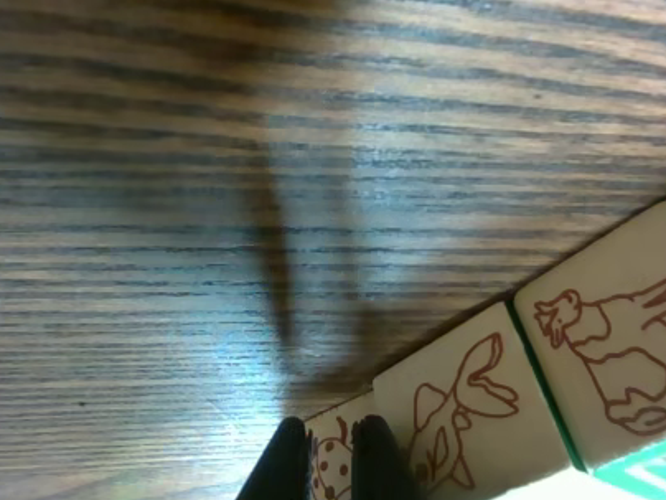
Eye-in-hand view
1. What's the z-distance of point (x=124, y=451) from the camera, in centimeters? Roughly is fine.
12 cm
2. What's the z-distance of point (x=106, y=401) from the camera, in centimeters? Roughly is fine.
10 cm
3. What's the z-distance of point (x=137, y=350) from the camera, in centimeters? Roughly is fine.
9 cm
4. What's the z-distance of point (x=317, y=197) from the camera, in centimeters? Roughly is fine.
7 cm
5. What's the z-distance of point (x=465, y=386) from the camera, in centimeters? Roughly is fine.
9 cm
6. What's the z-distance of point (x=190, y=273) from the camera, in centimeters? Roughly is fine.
8 cm
